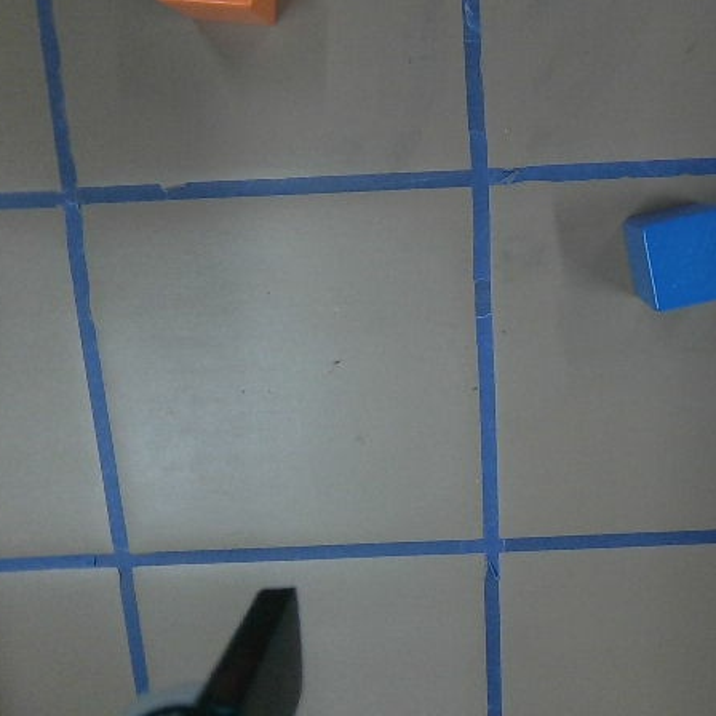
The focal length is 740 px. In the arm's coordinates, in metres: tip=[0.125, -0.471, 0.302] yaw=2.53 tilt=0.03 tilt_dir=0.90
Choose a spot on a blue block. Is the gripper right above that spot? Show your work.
Blue block: pixel (683, 251)
Going straight down, the gripper lands at: (486, 354)
Gap right in the picture ≈ 0.107 m
Gap up in the picture ≈ 0.064 m
Picture right, in the arm's axes = (cos(yaw), sin(yaw)) = (cos(2.53), sin(2.53)) = (-0.819, 0.574)
Picture up, in the arm's axes = (-sin(yaw), cos(yaw)) = (-0.574, -0.819)
Move = gap right × picture right + gap up × picture up = 0.107 × (-0.819, 0.574) + 0.064 × (-0.574, -0.819) = (-0.124, 0.009) m
Target = tip + move = (0.125, -0.471) + (-0.124, 0.009) = (0.001, -0.462) m
Distance to move = √((-0.124)² + 0.009²) = 0.124 m
Lined up (within 0.02 m)? 0.124 ≥ 0.02, so no
